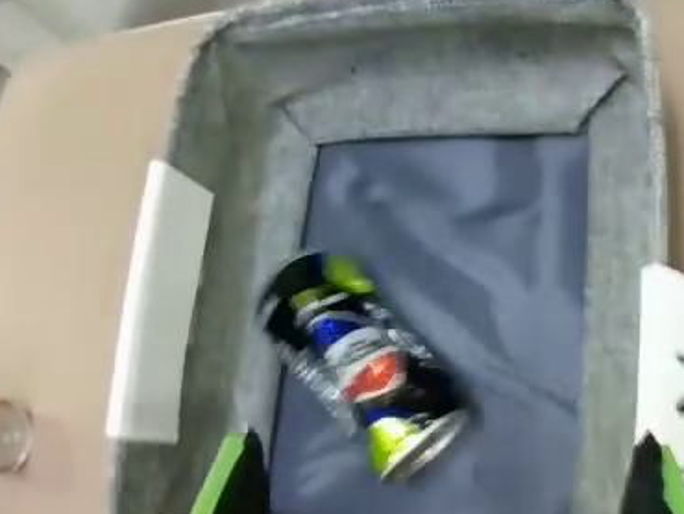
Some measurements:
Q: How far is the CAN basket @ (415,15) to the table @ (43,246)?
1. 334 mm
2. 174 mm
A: 1
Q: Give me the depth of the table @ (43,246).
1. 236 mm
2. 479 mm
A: 2
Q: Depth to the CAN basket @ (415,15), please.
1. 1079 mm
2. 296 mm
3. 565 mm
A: 2
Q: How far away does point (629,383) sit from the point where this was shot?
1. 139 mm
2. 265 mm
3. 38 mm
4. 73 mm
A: 2
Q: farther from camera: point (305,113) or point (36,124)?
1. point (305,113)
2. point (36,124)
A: 2
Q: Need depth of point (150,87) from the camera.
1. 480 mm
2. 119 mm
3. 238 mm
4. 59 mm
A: 1
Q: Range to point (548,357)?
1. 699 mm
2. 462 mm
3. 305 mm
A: 3
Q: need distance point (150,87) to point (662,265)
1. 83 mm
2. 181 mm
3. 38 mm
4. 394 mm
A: 4
